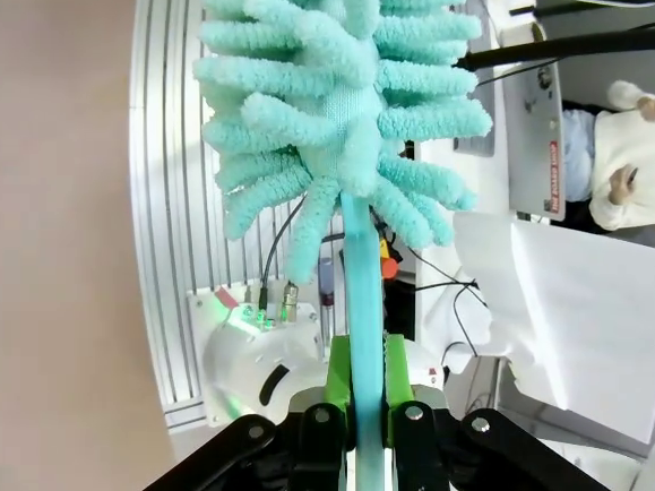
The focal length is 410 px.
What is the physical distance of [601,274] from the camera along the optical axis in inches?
18.52

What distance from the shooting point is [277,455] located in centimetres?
9.9

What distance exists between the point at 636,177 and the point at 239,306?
1.386 metres

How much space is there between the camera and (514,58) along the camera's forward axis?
1.093ft

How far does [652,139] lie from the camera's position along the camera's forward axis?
1087 millimetres

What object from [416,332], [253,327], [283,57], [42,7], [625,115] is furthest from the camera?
[625,115]

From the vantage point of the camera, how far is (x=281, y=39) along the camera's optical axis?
0.324ft

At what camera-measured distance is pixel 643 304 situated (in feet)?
1.426

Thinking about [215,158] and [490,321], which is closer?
[215,158]

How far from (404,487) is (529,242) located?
1.801 feet

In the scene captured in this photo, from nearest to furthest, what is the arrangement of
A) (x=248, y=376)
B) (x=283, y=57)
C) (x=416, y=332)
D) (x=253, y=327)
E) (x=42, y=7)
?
(x=283, y=57), (x=42, y=7), (x=248, y=376), (x=253, y=327), (x=416, y=332)

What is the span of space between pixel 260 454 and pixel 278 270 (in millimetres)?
614

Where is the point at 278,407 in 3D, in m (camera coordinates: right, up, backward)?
(-0.059, -0.197, -0.470)

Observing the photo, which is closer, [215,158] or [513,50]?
[513,50]

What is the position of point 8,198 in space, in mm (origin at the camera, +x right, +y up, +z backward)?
(-335, 51, -337)

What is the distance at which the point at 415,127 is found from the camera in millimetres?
112

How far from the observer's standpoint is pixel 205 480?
0.083 metres

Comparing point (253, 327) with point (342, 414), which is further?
point (253, 327)

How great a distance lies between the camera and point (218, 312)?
639mm

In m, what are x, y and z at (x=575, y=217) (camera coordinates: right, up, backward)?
(1.023, 0.119, -1.483)

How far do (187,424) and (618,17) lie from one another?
2758mm

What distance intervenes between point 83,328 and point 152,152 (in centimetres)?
28.2

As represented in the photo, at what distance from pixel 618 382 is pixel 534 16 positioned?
0.949 m
